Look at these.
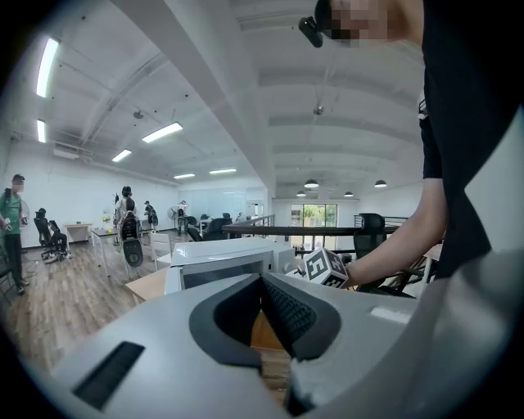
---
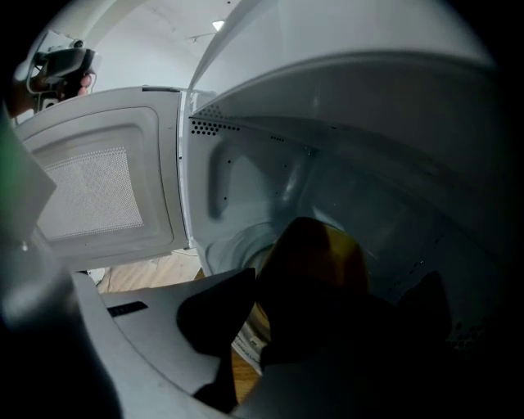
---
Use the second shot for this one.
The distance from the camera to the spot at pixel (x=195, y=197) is 0.15 metres.
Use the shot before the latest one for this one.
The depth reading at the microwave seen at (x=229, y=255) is 0.41 metres.
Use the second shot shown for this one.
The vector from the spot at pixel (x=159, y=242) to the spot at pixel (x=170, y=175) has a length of 0.11 metres.
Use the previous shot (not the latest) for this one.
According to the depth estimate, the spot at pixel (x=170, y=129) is 1.94 metres from the camera.
